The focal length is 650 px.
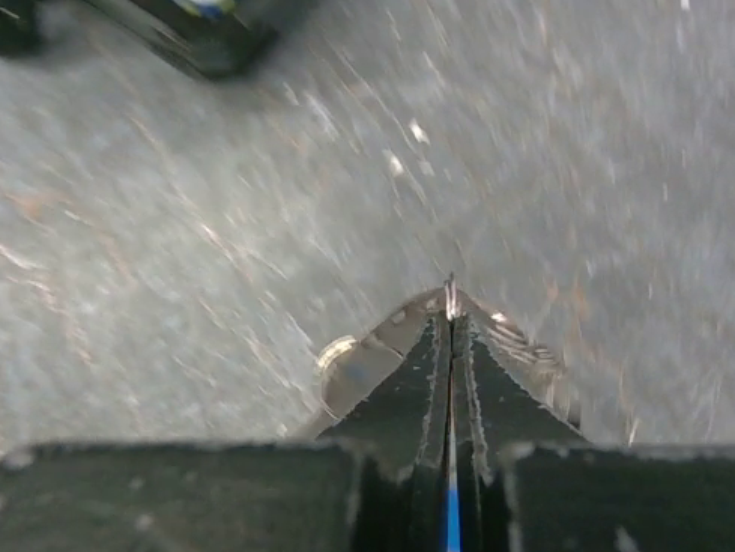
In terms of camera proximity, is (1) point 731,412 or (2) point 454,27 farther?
(2) point 454,27

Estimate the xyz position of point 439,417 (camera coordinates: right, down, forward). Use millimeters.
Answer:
(10, 19, 88)

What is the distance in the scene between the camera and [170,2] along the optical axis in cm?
33.5

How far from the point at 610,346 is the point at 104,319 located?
278mm

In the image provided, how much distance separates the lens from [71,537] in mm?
33

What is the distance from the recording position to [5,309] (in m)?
0.366

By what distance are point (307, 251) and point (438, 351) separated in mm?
260

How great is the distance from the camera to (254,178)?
0.377 meters

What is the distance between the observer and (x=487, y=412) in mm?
87

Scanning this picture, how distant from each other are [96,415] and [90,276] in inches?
2.88

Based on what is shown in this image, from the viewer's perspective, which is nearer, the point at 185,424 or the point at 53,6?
the point at 185,424

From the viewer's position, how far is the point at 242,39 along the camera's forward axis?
13.35 inches

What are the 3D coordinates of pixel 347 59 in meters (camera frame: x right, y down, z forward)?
(-0.010, -0.129, 0.388)

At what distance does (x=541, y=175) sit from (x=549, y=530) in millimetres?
367

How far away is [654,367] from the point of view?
0.360 metres

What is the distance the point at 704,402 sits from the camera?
14.04 inches

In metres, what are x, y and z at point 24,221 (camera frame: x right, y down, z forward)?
(-0.180, -0.029, 0.373)

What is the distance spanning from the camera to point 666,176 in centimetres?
37.7

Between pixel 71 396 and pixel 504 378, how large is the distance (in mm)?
313

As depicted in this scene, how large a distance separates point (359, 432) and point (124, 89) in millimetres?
354

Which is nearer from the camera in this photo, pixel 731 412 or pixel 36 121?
pixel 731 412
